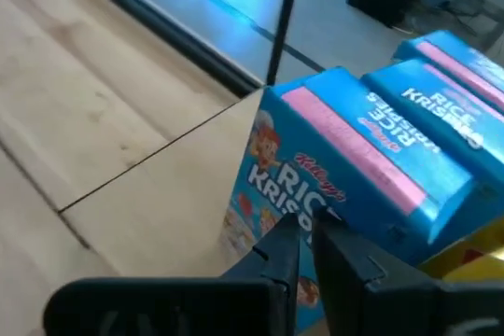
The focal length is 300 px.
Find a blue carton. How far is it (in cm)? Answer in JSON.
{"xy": [481, 138], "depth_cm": 10.4}
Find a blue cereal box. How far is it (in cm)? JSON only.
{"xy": [439, 48], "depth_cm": 13.3}
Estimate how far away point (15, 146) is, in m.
0.26
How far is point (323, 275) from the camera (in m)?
0.09
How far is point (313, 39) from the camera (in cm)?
211.5
